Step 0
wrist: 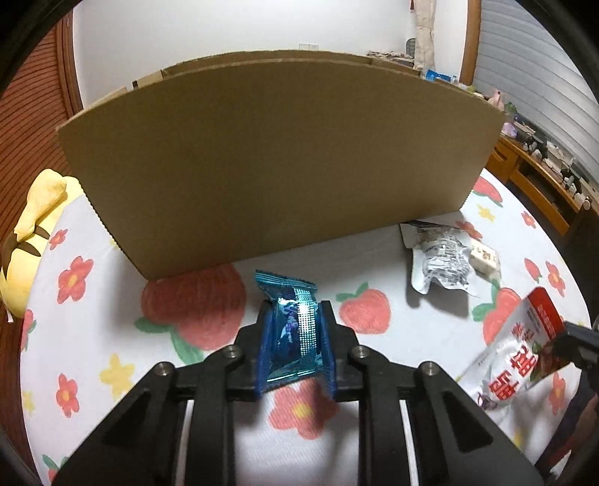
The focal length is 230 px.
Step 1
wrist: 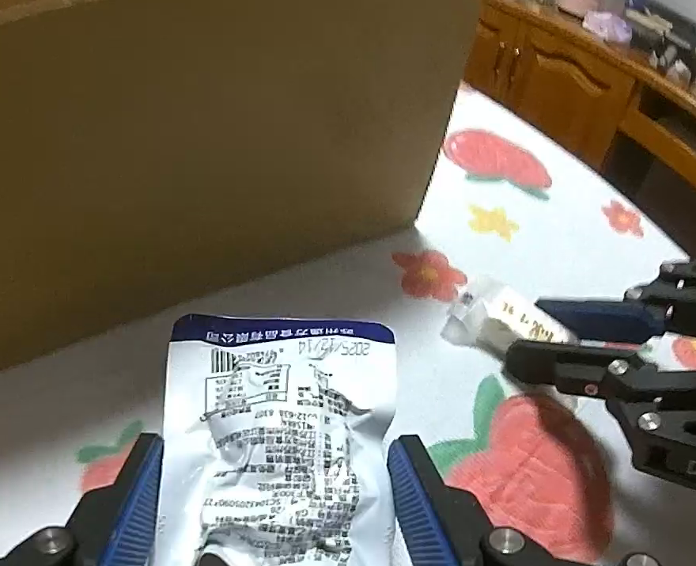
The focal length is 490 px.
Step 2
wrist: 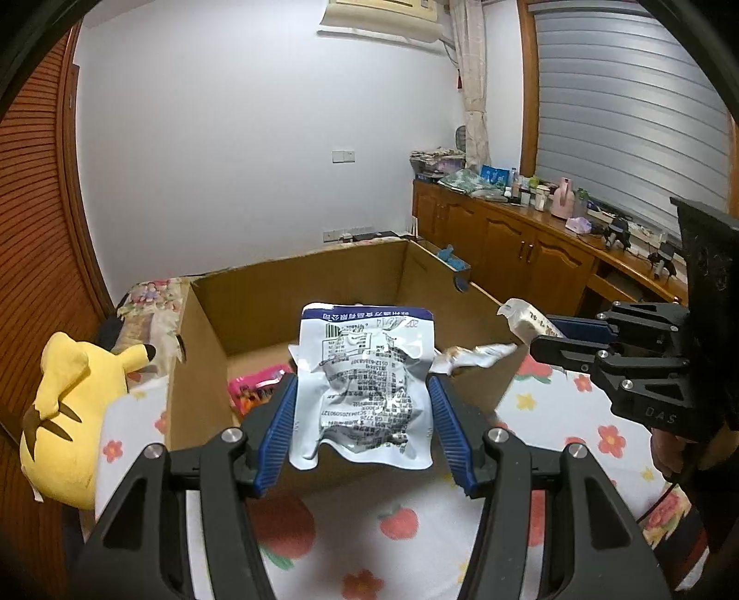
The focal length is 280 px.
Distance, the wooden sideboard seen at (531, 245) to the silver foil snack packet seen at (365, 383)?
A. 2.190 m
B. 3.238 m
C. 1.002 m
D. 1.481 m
D
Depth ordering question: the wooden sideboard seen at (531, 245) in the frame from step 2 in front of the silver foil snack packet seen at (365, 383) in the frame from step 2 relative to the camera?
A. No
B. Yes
A
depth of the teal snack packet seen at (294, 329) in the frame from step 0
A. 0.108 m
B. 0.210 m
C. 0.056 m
A
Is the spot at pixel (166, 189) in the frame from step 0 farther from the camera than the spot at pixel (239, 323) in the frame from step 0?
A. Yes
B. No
B
